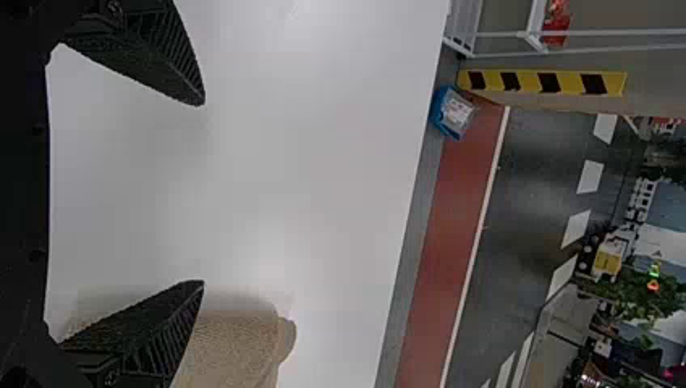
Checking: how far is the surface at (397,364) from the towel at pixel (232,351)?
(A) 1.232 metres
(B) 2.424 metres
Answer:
B
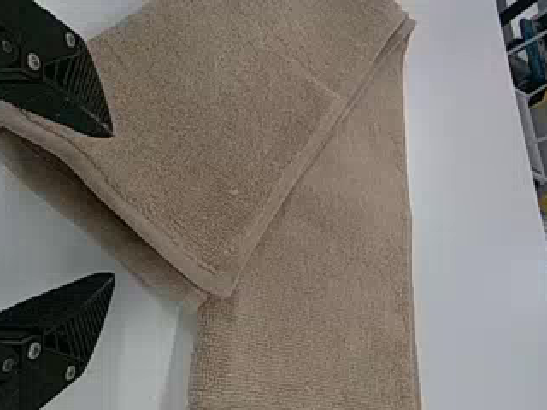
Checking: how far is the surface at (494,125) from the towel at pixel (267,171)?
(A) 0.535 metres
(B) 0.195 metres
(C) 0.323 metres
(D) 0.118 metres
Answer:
C
